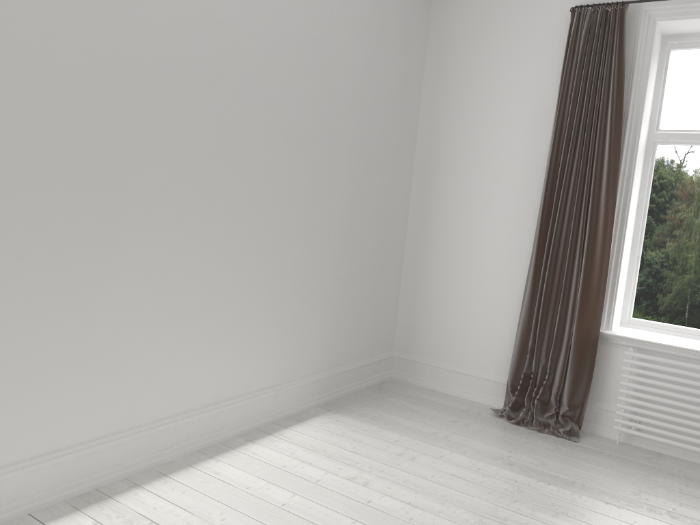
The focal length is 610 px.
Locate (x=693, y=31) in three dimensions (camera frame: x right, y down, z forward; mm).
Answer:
(2166, -1455, 3823)

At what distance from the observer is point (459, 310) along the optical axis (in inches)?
175

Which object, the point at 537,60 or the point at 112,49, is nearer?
the point at 112,49

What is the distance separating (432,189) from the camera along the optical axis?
14.9 ft

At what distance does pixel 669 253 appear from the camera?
3987mm

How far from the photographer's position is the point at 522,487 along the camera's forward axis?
302 centimetres

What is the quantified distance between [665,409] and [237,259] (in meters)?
2.66

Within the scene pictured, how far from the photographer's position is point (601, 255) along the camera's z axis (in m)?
3.76

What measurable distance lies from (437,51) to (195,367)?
9.54ft

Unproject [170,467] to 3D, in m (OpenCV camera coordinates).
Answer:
(-0.84, 0.97, 2.85)

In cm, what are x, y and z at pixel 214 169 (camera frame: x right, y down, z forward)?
(-66, -45, 293)

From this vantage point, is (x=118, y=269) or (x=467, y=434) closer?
(x=118, y=269)

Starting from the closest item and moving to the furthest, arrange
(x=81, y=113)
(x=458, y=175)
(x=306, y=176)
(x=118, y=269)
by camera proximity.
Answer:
(x=81, y=113), (x=118, y=269), (x=306, y=176), (x=458, y=175)

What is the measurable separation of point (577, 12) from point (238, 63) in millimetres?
2234

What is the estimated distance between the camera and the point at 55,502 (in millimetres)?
2439

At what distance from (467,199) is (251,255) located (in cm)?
183

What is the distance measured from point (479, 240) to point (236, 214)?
195 centimetres

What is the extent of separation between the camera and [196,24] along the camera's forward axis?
107 inches

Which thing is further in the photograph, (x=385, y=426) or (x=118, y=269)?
(x=385, y=426)

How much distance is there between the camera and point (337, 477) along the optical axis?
9.61ft

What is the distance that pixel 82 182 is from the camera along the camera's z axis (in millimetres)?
2373

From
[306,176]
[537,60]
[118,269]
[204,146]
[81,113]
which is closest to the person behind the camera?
[81,113]

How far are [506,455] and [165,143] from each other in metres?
2.46
